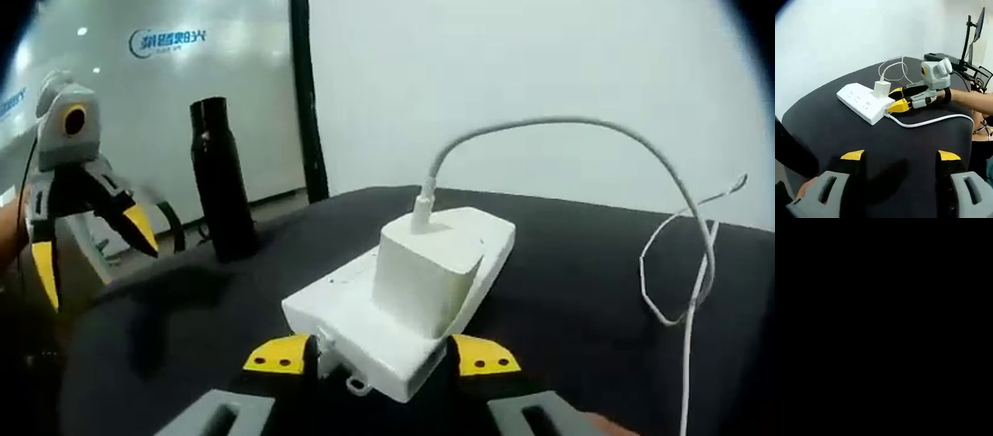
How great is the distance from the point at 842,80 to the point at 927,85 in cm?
45.0

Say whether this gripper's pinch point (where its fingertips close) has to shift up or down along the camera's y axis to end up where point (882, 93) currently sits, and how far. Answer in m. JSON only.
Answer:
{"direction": "up", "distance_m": 0.095}

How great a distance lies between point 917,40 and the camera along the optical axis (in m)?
0.896

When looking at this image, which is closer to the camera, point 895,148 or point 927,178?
point 927,178

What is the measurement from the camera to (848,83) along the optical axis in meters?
0.450

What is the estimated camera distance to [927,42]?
1060 mm

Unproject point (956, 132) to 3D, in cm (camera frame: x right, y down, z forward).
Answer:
(19.8, 6.5, 20.7)

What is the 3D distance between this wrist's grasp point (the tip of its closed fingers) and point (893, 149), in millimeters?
79

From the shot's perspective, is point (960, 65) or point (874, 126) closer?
point (874, 126)

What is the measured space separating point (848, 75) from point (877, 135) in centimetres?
45.3

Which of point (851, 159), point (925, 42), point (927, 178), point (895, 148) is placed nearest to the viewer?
point (851, 159)

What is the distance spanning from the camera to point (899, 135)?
22.0 centimetres

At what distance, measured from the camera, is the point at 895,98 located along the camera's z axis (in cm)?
30.9

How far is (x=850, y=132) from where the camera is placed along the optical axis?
233mm

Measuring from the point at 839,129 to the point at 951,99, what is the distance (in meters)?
0.325

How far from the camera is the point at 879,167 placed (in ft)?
0.537

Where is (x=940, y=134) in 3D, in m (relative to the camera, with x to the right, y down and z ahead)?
(0.142, 0.067, 0.209)

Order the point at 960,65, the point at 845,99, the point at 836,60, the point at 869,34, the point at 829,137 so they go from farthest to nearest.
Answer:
the point at 960,65 → the point at 869,34 → the point at 836,60 → the point at 845,99 → the point at 829,137

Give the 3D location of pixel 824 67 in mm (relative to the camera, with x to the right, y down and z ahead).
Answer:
(-339, -227, 424)

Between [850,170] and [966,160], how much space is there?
244mm

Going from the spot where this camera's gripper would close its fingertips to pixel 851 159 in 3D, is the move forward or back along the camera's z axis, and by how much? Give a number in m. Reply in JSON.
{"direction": "back", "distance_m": 0.037}

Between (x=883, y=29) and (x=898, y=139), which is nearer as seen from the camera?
(x=898, y=139)

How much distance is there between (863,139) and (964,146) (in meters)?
0.258

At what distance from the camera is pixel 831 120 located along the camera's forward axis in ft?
0.869

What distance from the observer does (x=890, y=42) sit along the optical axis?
675 mm

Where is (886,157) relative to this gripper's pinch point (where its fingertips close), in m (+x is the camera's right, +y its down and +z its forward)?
(-0.016, 0.048, 0.058)

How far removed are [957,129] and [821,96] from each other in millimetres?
545
